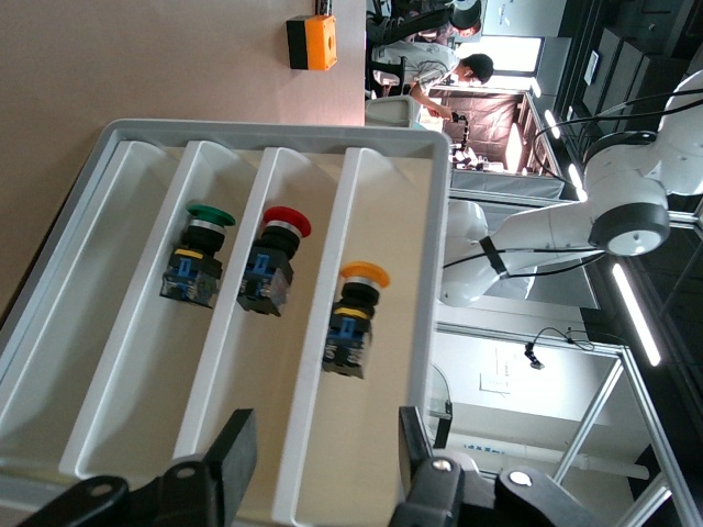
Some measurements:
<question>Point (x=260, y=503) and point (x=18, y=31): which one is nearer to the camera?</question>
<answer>Point (x=260, y=503).</answer>
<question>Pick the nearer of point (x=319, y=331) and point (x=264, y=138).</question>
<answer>Point (x=319, y=331).</answer>
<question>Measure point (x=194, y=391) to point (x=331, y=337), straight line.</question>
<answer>Roughly 9.1 centimeters.</answer>
